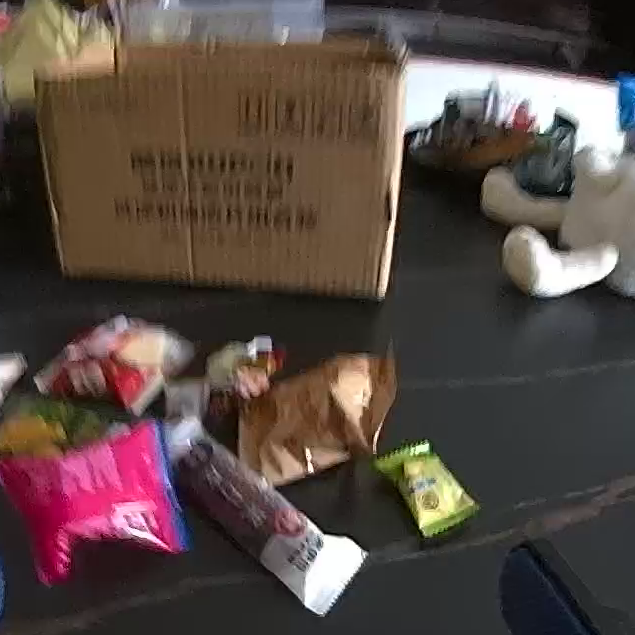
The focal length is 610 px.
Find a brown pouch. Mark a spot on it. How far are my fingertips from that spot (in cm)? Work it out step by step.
Where the fingertips would meet: at (256, 528), depth ≈ 12.9 cm
Brown pouch: at (322, 417), depth ≈ 27.0 cm
Forward = object depth - fingertip depth = 27.0 - 12.9 = 14.1 cm
Right of the fingertips ≈ 3.0 cm
Down from the fingertips ≈ -1.1 cm
Total distance = √(forward² + right² + down²) = √(14.1² + 3.0² + (-1.1)²) = 14.5 cm
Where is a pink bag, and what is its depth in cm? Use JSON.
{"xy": [94, 496], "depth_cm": 23.8}
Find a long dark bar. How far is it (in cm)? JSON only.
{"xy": [265, 516], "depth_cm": 24.5}
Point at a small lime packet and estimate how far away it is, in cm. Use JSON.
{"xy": [427, 488], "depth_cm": 26.0}
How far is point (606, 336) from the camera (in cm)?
36.5
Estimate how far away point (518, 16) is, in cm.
144.8
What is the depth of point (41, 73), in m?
0.340
